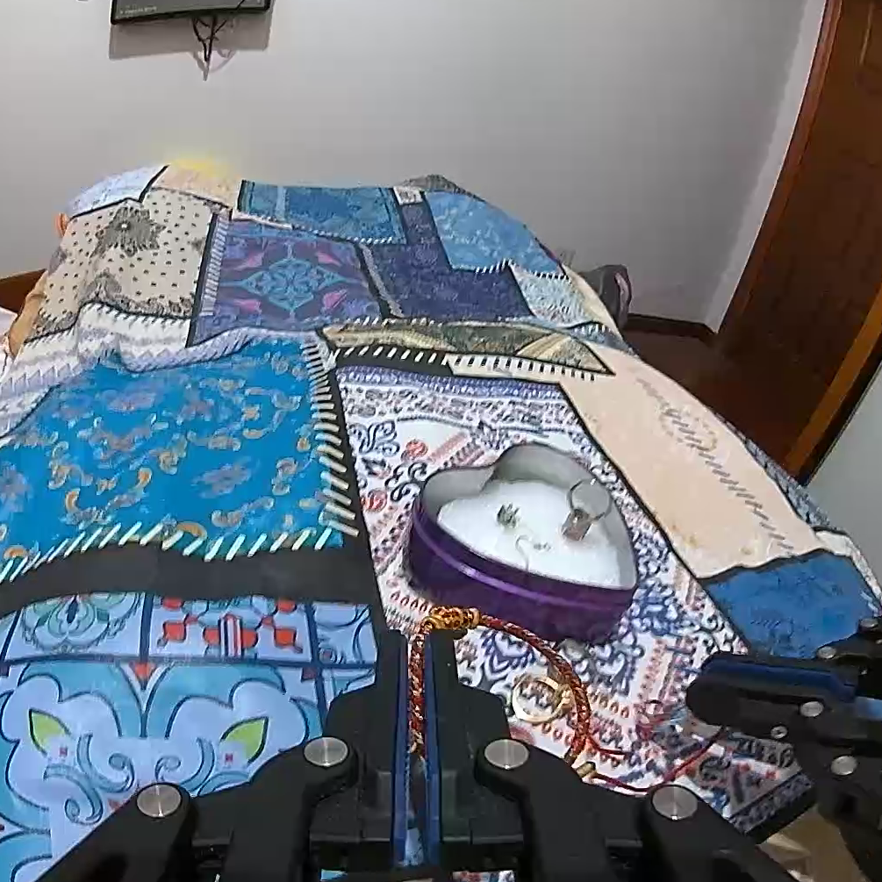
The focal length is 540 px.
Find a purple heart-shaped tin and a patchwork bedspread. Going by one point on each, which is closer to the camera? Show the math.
Purple heart-shaped tin: pixel (511, 583), depth ~ 20.4 cm
Patchwork bedspread: pixel (173, 471), depth ~ 25.9 cm
Compare the depths: 20.4 < 25.9
Closer: purple heart-shaped tin
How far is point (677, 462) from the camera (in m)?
0.358
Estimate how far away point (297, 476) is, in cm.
27.4
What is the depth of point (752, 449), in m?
0.403
